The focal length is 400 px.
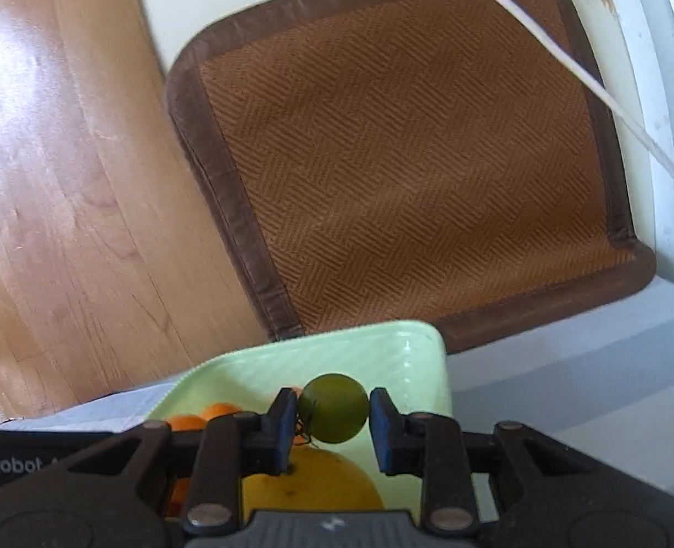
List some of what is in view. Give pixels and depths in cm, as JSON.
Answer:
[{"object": "small green fruit", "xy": [334, 407], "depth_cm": 12.8}, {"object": "lemon", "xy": [310, 484], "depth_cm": 12.6}]

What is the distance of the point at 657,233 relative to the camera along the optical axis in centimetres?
34.1

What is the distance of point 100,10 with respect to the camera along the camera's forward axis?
0.284m

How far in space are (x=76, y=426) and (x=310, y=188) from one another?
34.9 cm

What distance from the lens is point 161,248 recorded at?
362 mm

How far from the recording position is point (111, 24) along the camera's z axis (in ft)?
0.952

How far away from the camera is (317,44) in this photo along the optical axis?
0.926ft

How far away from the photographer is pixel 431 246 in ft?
1.137

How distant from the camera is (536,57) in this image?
0.290m

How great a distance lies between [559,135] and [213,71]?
29.7cm

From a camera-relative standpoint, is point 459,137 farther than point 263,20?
Yes

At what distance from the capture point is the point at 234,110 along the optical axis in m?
0.300

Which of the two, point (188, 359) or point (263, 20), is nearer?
point (263, 20)

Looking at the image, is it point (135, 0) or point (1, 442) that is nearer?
point (1, 442)

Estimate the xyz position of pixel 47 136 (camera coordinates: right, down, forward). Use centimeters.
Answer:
(-29.2, -14.6, 32.4)

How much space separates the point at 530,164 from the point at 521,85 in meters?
0.070

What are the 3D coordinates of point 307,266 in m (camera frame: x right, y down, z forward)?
(-0.025, -0.006, 0.353)

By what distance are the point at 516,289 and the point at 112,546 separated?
13.51 inches
